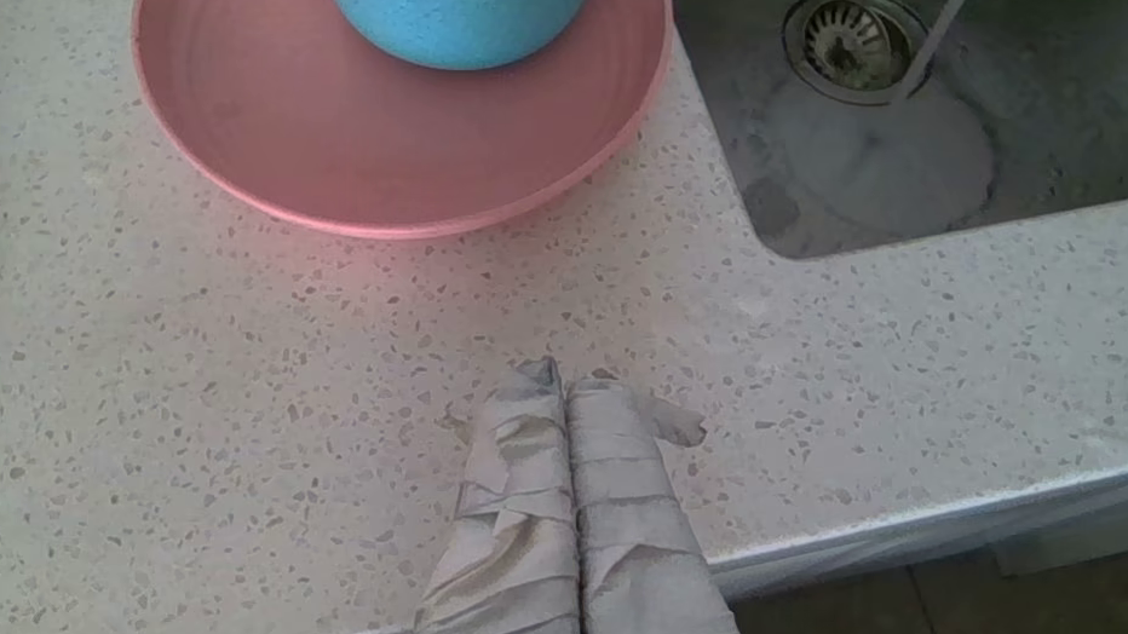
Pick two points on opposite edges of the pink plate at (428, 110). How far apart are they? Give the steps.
Physical span: about 16.4 cm
Endpoints: (154, 110), (645, 110)
Span in the image = 645 - 154 = 491 px
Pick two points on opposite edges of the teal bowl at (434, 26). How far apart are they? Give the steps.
Physical span: about 7.6 cm
Endpoints: (355, 26), (564, 26)
Span in the image = 564 - 355 = 209 px
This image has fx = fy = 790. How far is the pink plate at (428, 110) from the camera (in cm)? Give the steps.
Depth = focal length * physical span / span in the image = 790 * 16.4 / 491 = 26.4 cm
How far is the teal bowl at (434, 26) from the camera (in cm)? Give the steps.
Depth = focal length * physical span / span in the image = 790 * 7.6 / 209 = 28.7 cm
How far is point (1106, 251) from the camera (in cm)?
28.9
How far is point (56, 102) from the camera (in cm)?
30.2
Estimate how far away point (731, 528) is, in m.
0.25
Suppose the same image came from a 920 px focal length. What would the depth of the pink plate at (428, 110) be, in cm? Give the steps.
Depth = focal length * physical span / span in the image = 920 * 16.4 / 491 = 30.7 cm
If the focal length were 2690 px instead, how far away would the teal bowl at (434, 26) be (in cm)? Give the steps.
Depth = focal length * physical span / span in the image = 2690 * 7.6 / 209 = 97.8 cm
